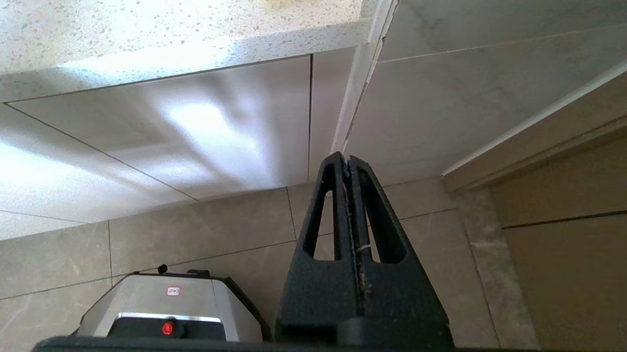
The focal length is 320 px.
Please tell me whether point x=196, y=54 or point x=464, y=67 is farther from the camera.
point x=464, y=67
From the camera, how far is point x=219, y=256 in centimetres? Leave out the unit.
127.1
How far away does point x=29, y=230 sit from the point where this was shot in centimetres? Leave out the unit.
116.7
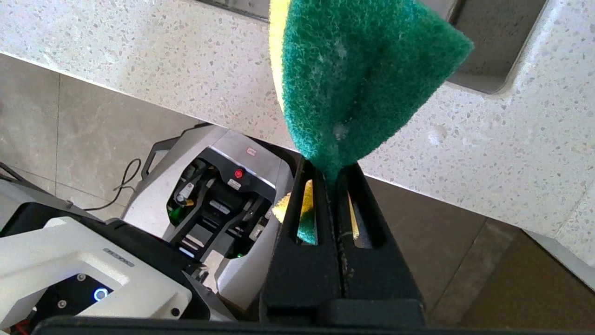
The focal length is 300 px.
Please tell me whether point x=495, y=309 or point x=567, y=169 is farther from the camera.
point x=495, y=309
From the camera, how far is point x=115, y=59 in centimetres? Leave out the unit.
27.8
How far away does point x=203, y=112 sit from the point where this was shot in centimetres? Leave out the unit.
28.8
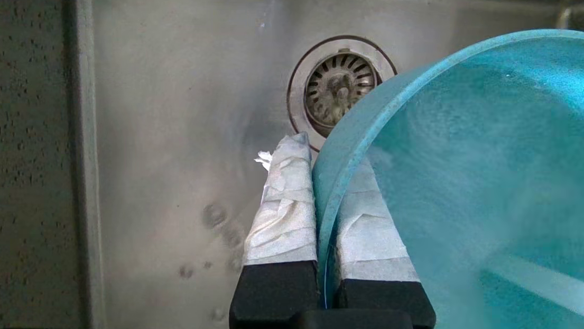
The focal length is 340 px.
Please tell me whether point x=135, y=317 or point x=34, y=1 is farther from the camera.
point x=135, y=317
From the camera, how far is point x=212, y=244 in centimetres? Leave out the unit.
34.2
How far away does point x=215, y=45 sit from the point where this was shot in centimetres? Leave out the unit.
30.1
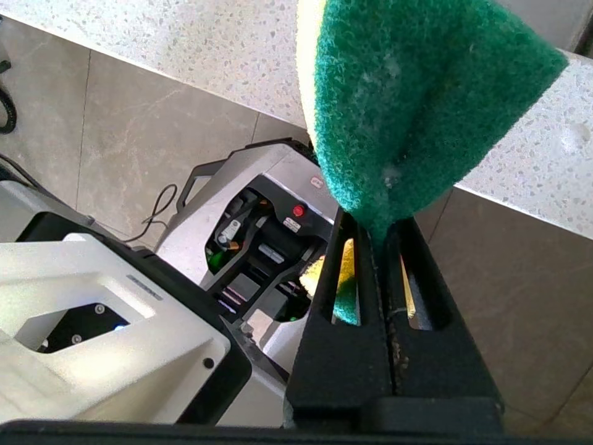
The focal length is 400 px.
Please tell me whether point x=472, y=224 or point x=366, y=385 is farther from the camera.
point x=472, y=224
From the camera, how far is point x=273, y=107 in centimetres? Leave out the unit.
29.8
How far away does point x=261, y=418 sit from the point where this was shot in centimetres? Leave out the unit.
40.4
